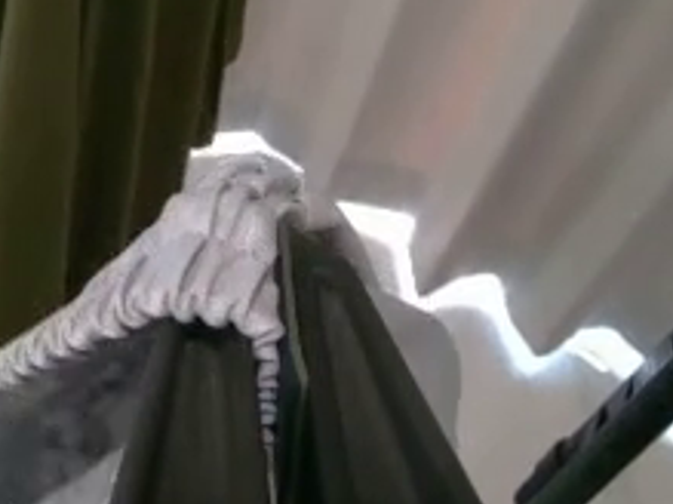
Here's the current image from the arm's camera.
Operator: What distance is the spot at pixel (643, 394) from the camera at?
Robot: 1.8 ft.
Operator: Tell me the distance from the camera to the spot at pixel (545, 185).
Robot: 4.1 ft.
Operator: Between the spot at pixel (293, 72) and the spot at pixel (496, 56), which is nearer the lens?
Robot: The spot at pixel (496, 56).
